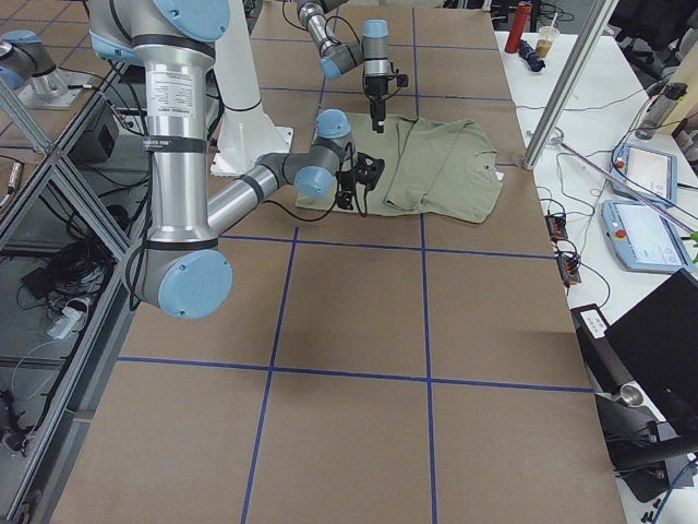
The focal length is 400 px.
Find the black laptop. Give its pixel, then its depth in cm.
(649, 353), 89.6 cm
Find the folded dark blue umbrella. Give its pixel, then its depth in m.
(527, 51), 2.033 m
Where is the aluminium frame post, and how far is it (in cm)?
(598, 19), 102.3 cm
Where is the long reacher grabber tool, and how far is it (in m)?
(557, 140), 1.679 m
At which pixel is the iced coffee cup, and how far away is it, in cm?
(544, 39), 203.1 cm
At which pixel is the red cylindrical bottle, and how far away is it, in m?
(519, 24), 1.958 m
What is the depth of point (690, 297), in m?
0.773
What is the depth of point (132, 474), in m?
0.886
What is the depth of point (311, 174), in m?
0.870
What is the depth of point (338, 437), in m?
0.930
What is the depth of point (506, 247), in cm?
124.2
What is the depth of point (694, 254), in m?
1.326
